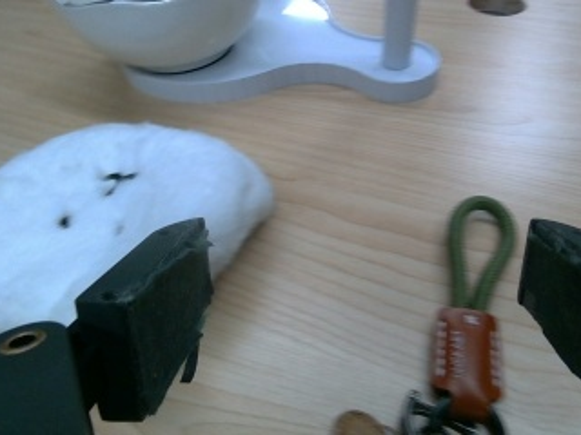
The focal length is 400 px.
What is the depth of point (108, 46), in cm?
23.1
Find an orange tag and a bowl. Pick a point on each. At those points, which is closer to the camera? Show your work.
Orange tag: at (465, 376), depth ≈ 13.9 cm
Bowl: at (162, 35), depth ≈ 22.4 cm
Depths: 13.9 < 22.4
Closer: orange tag
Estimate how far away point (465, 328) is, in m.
0.149
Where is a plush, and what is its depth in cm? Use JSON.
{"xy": [49, 220], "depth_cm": 16.6}
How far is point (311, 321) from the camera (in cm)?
16.7
